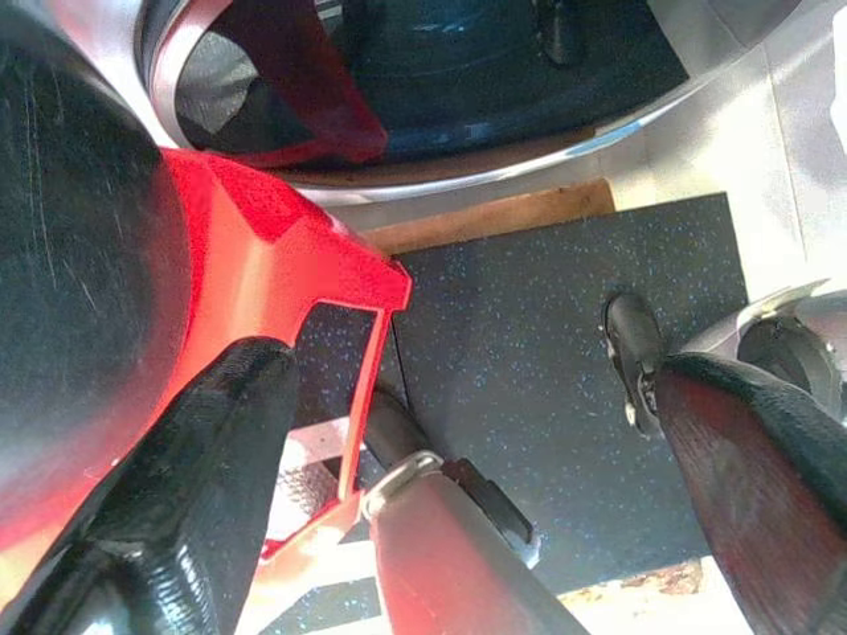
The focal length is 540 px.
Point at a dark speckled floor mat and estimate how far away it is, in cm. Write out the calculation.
Position in the image: (556, 384)
Edge pixels: (555, 226), (623, 575)
Size in pixels = sqrt((623 - 555)^2 + (575 - 226)^2) = 356 px
Actual size ≈ 47.1 cm
Depth = focal length * actual size / size in pixels = 540 * 47.1 / 356 = 71.4 cm
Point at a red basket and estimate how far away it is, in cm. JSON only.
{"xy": [266, 265], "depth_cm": 25.5}
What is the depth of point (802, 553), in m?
0.06
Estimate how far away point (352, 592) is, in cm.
68.6
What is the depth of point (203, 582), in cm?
6.1
